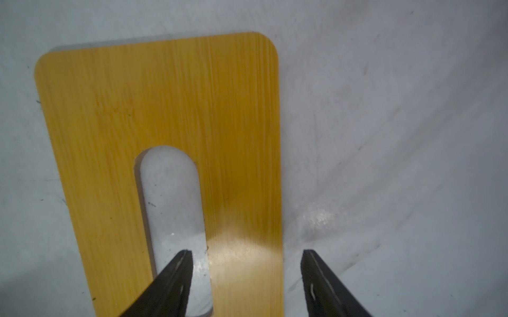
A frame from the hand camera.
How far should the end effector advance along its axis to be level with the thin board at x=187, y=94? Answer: 31mm or so.
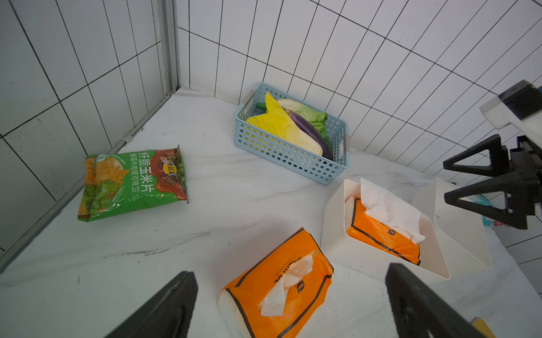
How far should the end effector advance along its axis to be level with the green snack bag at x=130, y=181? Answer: 199mm or so.
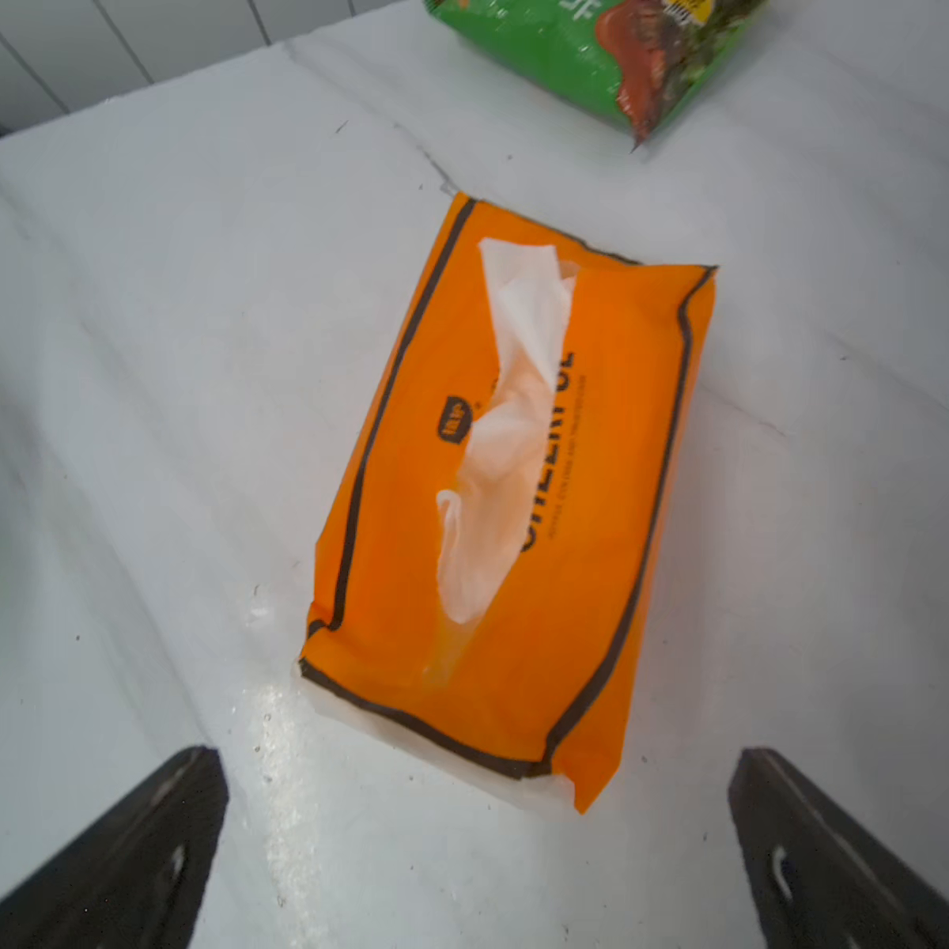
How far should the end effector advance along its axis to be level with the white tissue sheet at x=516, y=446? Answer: 59mm or so.
